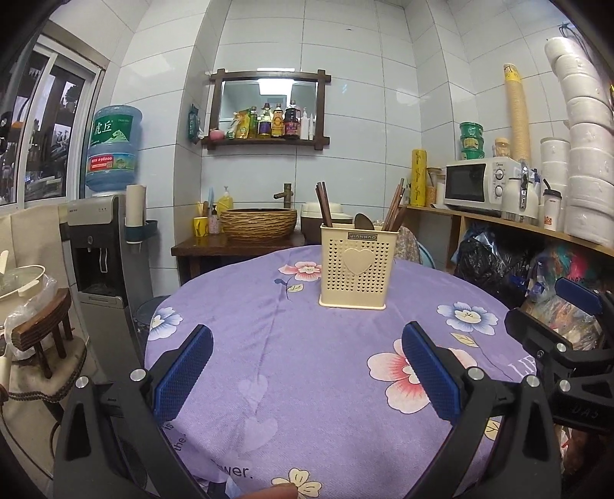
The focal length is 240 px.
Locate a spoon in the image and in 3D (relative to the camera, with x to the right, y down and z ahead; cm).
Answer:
(362, 221), at (10.8, -7.2, 45.2)

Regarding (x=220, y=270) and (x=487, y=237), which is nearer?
(x=220, y=270)

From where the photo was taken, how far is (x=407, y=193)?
143.6cm

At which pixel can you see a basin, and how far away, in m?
(259, 222), 0.995 m

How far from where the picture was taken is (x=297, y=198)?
4.647ft

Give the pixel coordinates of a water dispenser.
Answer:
[100,245]

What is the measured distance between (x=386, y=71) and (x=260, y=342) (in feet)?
6.086

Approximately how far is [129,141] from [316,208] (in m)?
0.895

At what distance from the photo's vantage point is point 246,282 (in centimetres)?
55.4

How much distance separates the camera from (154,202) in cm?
92.4

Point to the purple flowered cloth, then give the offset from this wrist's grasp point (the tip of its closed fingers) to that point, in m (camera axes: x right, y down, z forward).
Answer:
[291,364], offset (-0.020, 0.104, 0.154)

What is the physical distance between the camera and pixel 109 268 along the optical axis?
0.712 m

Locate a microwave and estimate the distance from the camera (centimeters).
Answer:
(482, 182), 82.3 centimeters

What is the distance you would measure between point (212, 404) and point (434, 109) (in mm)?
1798

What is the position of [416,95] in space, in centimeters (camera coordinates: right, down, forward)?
(82.2, -121.7, 131.3)

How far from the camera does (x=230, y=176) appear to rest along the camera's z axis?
1.324 metres

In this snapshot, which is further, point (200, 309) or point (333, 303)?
point (333, 303)

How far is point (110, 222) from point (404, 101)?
1878 mm

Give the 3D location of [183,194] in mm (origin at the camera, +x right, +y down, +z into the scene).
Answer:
(-635, -326, 1058)

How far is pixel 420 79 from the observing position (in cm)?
122.8

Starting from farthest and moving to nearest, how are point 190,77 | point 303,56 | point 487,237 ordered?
1. point 303,56
2. point 190,77
3. point 487,237

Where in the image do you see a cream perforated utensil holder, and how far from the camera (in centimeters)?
[355, 274], 42.8 centimeters

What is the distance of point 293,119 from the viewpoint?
118.4 centimetres
